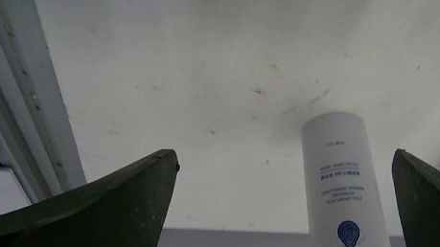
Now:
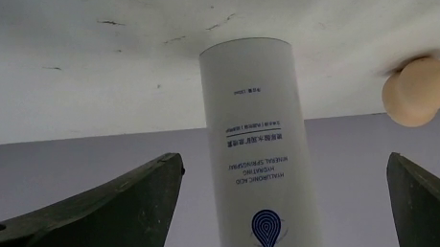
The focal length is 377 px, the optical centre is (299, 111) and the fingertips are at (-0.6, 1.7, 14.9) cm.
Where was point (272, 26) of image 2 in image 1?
[352, 103]
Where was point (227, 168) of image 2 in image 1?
[320, 194]
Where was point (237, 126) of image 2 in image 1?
[328, 165]
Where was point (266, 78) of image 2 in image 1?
[349, 135]
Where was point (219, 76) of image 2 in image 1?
[315, 135]
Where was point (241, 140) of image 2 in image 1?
[330, 174]
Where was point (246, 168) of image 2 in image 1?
[334, 192]
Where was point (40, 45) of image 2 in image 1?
[213, 108]
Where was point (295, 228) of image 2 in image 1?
[370, 237]
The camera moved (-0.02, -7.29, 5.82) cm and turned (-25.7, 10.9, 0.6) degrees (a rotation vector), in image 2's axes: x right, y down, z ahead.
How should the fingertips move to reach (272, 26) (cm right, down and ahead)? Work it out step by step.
In image 1: (352, 103)
Lens distortion: small
Without the rotation = (352, 103) rotated by (25.7, -10.9, -0.6) degrees = (280, -80)
Disparity in y = -80 - 26 = -106 px
Pixels from centre = -80 - 111 = -191 px
Depth = (focal length × move down - pixels from centre × move ahead) / disparity = (377 × (-7.29) - (-191) × 5.82) / (-106) = (-2748.33 - (-1111.62)) / (-106) = -1636.71 / (-106) = 15.4 cm
Right of the camera = (x - centre x) × depth / focal length = (272 - 299) × 15.4 / 377 = -1.1 cm
Down from the camera = (y - centre y) × depth / focal length = (26 - 111) × 15.4 / 377 = -3.5 cm
From the fingertips = (right, down, depth) - fingertips = (-1.1, -3.5, 15.4) - (-0.6, 1.7, 14.9) = (-0.5, -5.2, 0.5) cm
If I closed now, would that point be between the fingertips? no
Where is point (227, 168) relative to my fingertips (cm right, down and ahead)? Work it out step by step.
In image 1: (320, 194)
Lens distortion: small
Without the rotation = (320, 194) rotated by (25.7, -10.9, -0.6) degrees = (247, 22)
Disparity in y = 22 - 168 = -146 px
Pixels from centre = 22 - 111 = -89 px
Depth = (focal length × move down - pixels from centre × move ahead) / disparity = (377 × (-7.29) - (-89) × 5.82) / (-146) = (-2748.33 - (-517.98)) / (-146) = -2230.35 / (-146) = 15.3 cm
Right of the camera = (x - centre x) × depth / focal length = (227 - 299) × 15.3 / 377 = -2.9 cm
Down from the camera = (y - centre y) × depth / focal length = (168 - 111) × 15.3 / 377 = 2.3 cm
From the fingertips = (right, down, depth) - fingertips = (-2.9, 2.3, 15.3) - (-0.6, 1.7, 14.9) = (-2.3, 0.6, 0.4) cm
If I closed now, would that point be between the fingertips? maybe
